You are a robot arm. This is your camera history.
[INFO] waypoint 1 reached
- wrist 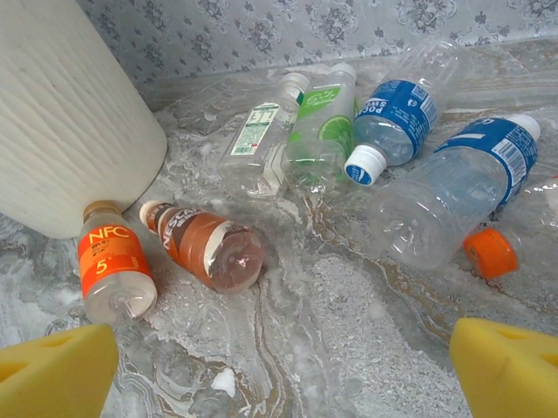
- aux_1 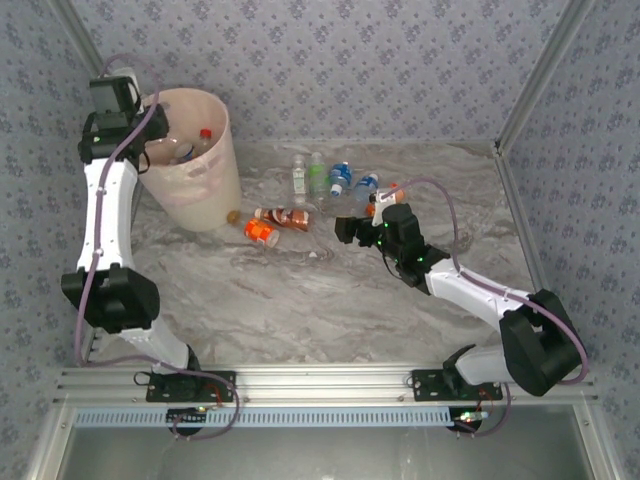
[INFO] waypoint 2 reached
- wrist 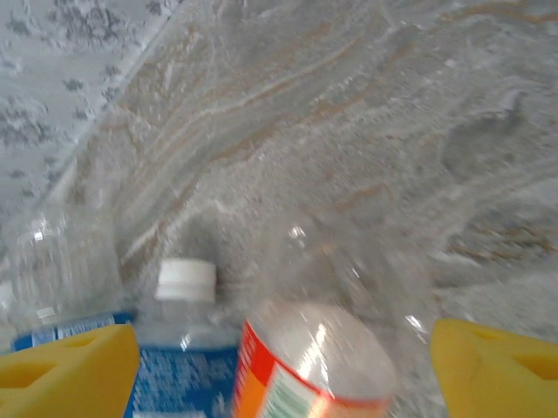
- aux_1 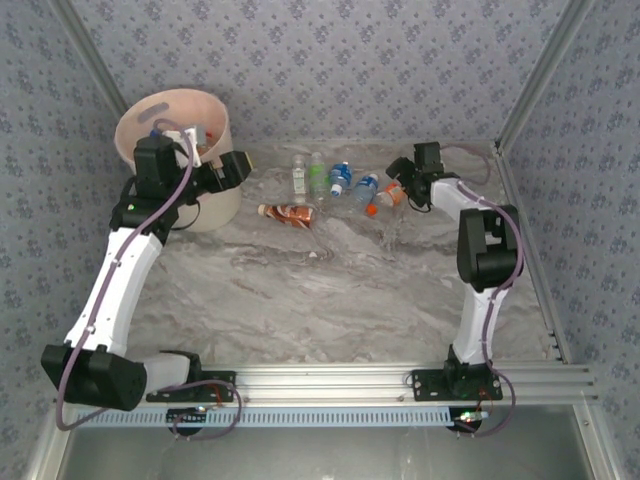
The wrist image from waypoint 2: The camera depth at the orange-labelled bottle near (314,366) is 104 millimeters.
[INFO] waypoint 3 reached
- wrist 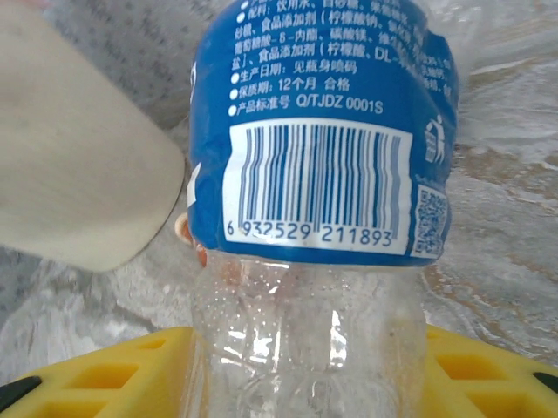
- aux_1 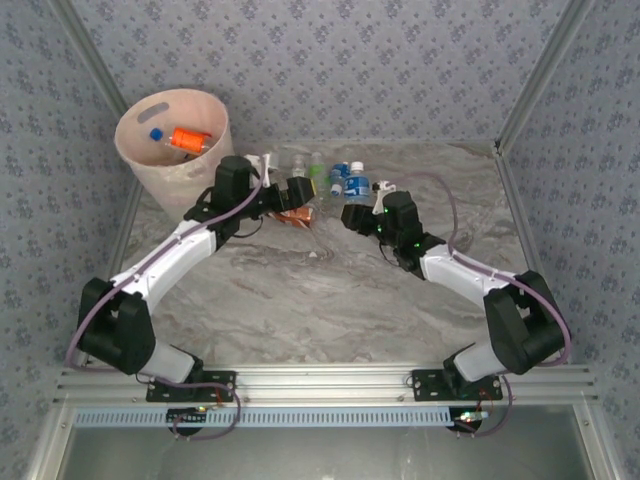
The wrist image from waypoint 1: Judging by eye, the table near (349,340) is 246 millimeters from the camera.
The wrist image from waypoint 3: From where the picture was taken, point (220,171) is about 61 millimeters away.
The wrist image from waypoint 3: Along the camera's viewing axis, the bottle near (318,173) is 57 millimeters out.
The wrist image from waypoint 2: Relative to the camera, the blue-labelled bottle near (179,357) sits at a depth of 147 millimeters.
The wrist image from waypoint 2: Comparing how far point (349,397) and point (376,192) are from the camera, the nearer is point (349,397).
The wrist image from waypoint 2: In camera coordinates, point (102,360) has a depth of 77 millimeters.
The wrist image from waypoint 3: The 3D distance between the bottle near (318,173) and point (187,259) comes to 345 millimeters.
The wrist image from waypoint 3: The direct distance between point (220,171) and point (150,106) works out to 684 millimeters.
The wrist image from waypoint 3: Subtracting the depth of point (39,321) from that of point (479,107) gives -211 millimeters.
